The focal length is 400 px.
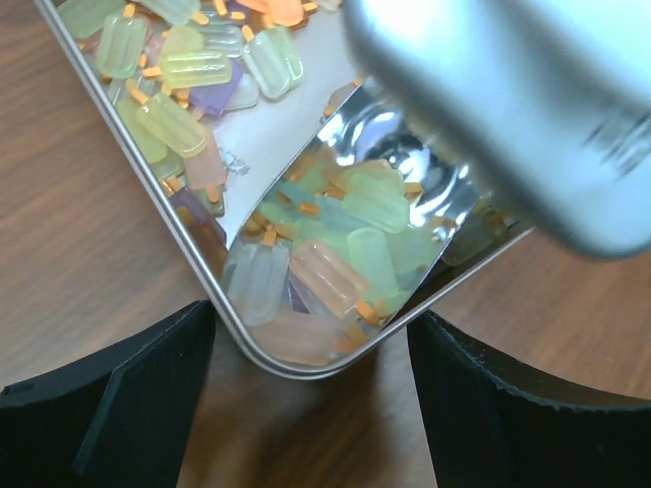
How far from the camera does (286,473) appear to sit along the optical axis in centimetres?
14.5

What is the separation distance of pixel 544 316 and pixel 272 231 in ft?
0.444

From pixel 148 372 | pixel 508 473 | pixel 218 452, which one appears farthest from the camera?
pixel 218 452

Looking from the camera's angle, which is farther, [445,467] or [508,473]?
[445,467]

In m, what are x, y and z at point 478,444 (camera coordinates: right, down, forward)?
(0.030, 0.041, 0.081)

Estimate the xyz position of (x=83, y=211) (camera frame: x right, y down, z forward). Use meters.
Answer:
(-0.097, -0.014, 0.153)

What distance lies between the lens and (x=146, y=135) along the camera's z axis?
0.526ft

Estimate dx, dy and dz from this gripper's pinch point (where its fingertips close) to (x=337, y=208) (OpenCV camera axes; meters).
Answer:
(0.010, -0.038, -0.002)

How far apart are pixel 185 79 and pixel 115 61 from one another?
1.11 inches

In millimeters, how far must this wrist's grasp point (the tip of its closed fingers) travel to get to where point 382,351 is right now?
39

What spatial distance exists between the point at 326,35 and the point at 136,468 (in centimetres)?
18.7

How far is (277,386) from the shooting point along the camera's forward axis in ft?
0.499

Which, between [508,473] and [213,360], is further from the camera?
[213,360]

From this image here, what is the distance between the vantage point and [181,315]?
0.411 feet

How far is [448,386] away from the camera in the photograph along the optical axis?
10.1 cm

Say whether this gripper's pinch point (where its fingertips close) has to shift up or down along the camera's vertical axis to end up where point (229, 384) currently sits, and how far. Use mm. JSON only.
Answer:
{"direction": "down", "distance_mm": 27}

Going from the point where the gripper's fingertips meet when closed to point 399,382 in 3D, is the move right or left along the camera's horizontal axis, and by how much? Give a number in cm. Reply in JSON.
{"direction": "right", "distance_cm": 3.6}

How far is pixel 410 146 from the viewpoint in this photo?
5.97 inches

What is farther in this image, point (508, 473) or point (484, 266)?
point (484, 266)

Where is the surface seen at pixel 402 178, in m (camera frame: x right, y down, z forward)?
(0.026, -0.026, 0.150)

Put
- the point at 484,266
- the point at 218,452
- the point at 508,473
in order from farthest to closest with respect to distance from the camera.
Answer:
the point at 484,266
the point at 218,452
the point at 508,473

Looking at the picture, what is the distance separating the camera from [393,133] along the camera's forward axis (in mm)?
152

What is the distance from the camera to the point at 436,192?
5.96 inches

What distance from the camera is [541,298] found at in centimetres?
18.9

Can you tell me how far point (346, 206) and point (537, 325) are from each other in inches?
4.38

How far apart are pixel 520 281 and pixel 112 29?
0.210m

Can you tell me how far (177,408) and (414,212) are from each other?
102 mm
